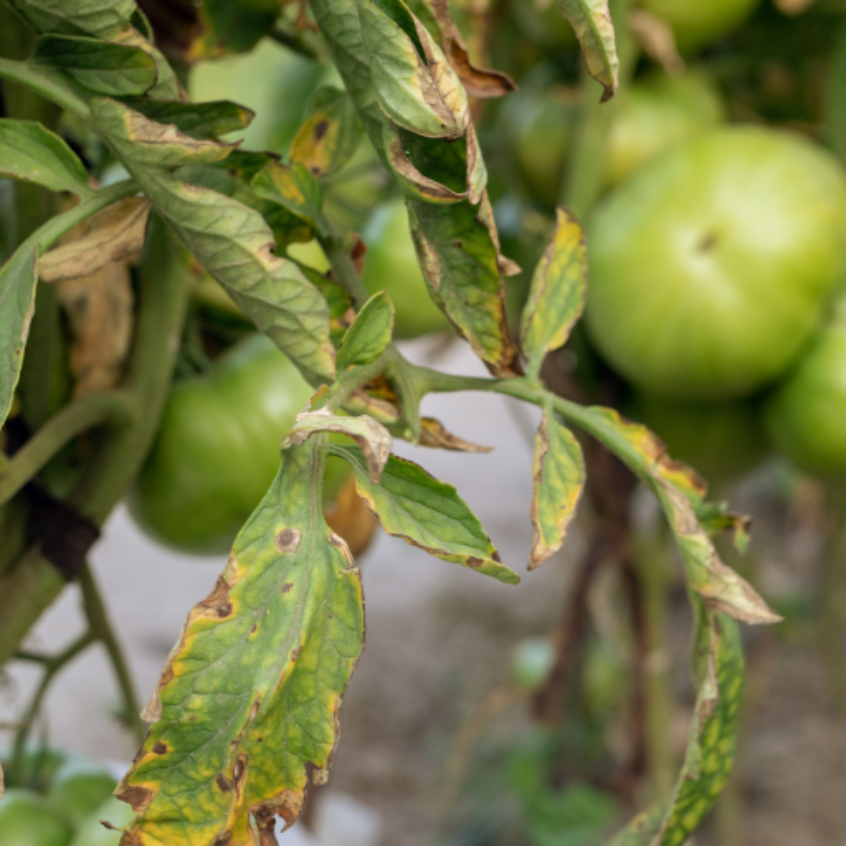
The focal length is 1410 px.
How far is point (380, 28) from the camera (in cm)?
30.8
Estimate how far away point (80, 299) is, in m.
0.502
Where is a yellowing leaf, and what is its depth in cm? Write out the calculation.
Pixel: (556, 291)
Edge pixels: (536, 374), (574, 217)
Span in the image = √((574 − 536)² + (374 − 217)²) = 162 px
True span ≈ 4.5 cm
Distance from the camera = focal length × true span ÷ span in the image = 1410 × 4.5 ÷ 162 = 39.2 cm
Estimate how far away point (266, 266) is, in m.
0.336
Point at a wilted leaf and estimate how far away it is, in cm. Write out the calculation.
Pixel: (222, 237)
Edge pixels: (103, 98), (331, 375)
Span in the image = √((331 − 103)² + (375 − 98)²) = 359 px
True span ≈ 8.5 cm
Distance from the camera = focal length × true span ÷ span in the image = 1410 × 8.5 ÷ 359 = 33.4 cm
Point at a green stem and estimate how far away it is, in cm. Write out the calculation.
Pixel: (111, 650)
Edge pixels: (83, 567), (142, 739)
Span in the image = √((142 − 83)² + (739 − 567)²) = 182 px
True span ≈ 7.0 cm
Distance from the camera = focal length × true span ÷ span in the image = 1410 × 7.0 ÷ 182 = 54.2 cm
